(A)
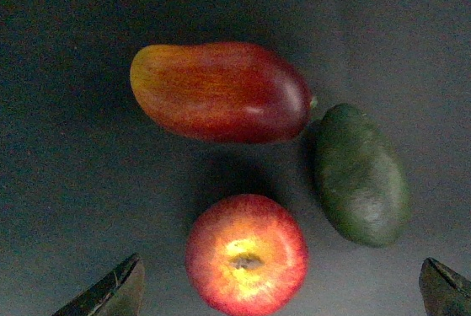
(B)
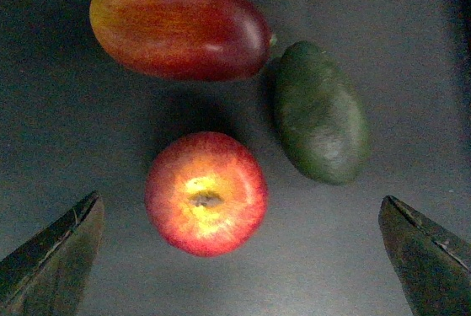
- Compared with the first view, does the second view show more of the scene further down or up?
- down
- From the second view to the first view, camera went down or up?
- up
